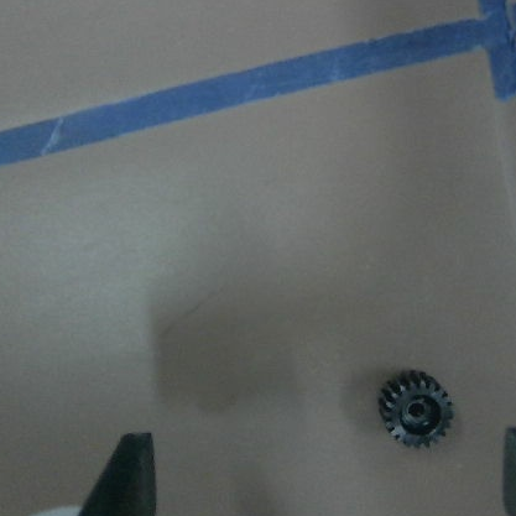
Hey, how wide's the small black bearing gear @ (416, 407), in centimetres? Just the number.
2.2
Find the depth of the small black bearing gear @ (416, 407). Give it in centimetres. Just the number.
18.1
